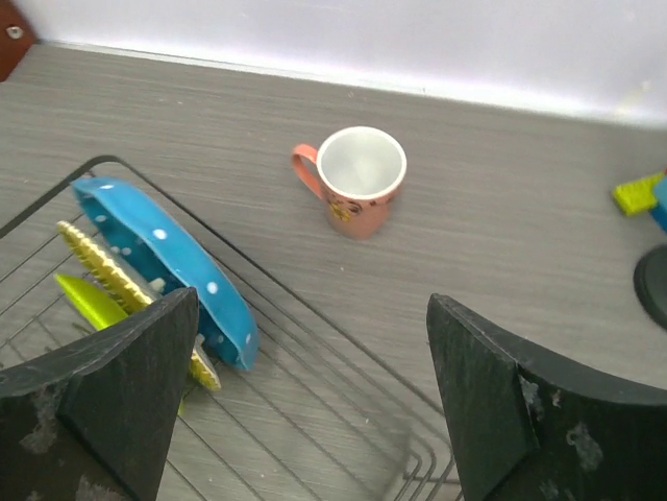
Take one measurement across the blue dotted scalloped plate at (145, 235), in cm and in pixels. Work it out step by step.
Physical size ≈ 16.8 cm
Edges: (88, 179), (256, 349)
Apparent size = √((256 - 88)² + (349 - 179)²) = 239 px
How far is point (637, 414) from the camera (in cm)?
5.2
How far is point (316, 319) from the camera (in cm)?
45.3
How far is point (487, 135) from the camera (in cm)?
56.0
